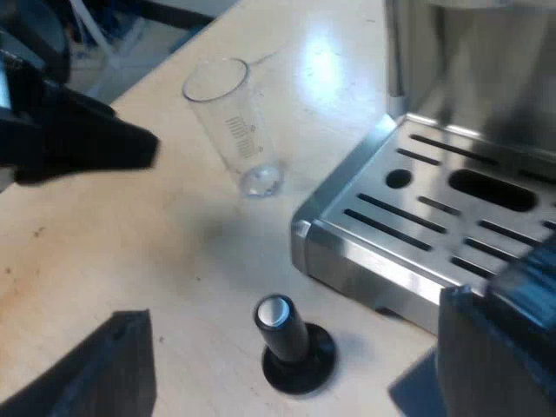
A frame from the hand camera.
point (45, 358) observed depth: 42 cm
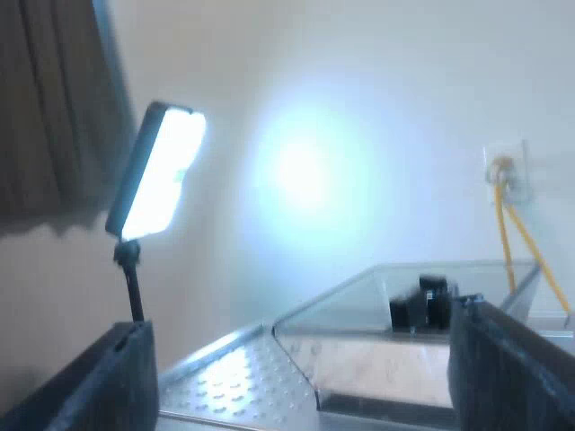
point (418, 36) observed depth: 120 cm
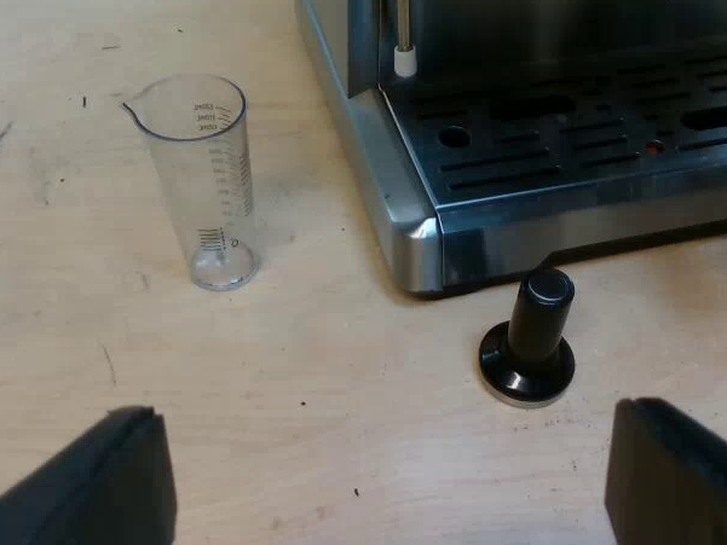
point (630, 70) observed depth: 47 cm
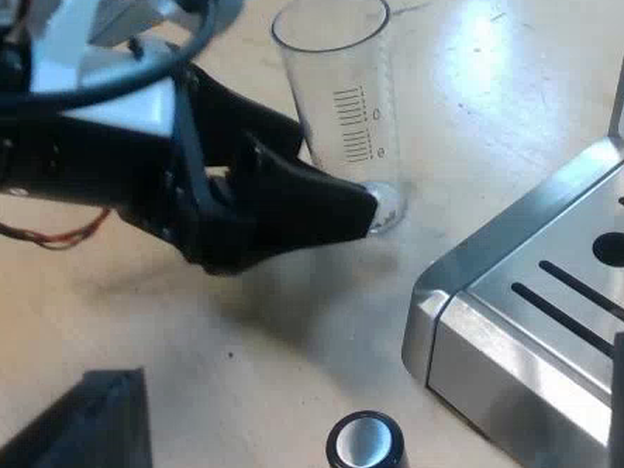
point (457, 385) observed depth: 33 cm
